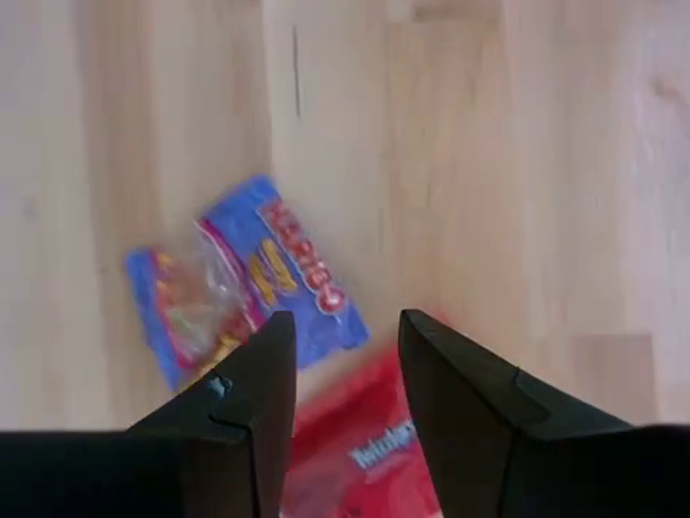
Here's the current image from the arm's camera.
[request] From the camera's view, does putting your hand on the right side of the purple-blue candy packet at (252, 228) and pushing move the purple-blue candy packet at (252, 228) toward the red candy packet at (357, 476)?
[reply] no
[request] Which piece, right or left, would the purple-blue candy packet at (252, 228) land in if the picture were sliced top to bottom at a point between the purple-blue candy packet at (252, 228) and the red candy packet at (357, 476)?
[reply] left
